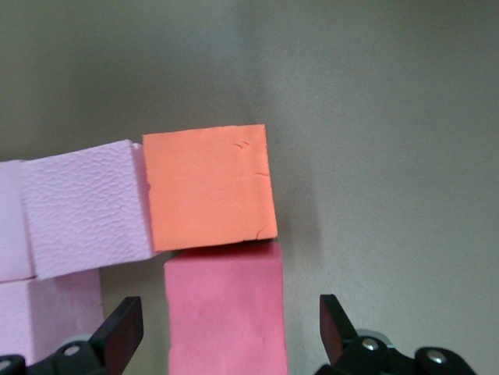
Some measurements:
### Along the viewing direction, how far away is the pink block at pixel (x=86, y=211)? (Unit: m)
Close to 0.149 m.

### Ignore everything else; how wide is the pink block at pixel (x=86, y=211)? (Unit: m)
0.061 m, roughly.

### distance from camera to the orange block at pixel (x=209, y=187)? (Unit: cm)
Approximately 15.1 cm.

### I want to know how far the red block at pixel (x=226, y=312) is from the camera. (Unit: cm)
That's 14.2 cm.

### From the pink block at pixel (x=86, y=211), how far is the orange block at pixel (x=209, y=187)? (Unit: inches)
They're about 2.4 in apart.

